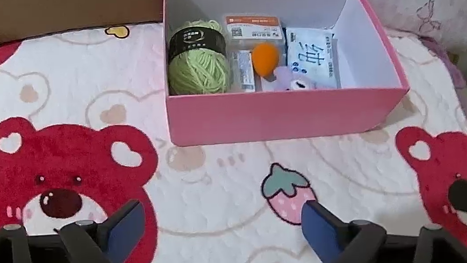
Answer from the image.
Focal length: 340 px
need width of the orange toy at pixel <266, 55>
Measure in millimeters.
Approximately 40 millimeters
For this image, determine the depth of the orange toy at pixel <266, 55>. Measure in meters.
Approximately 0.444 meters
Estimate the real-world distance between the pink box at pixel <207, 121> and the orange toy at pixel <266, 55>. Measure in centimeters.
Approximately 14.4 centimeters
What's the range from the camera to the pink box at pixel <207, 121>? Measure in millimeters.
Approximately 370 millimeters
